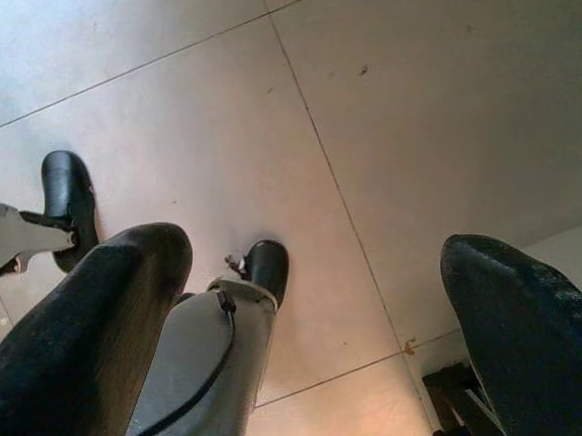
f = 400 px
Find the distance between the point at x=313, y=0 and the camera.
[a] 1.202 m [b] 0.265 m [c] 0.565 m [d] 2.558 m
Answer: c
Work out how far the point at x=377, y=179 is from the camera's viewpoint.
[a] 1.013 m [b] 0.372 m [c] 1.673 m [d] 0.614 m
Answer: d
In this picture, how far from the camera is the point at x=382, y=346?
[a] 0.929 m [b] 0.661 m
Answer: b
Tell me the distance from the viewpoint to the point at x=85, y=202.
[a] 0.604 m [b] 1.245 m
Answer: a
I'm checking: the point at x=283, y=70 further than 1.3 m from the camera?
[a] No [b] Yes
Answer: a
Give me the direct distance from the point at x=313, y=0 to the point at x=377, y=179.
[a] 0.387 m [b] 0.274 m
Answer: b
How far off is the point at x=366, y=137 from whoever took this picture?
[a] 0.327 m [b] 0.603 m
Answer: b
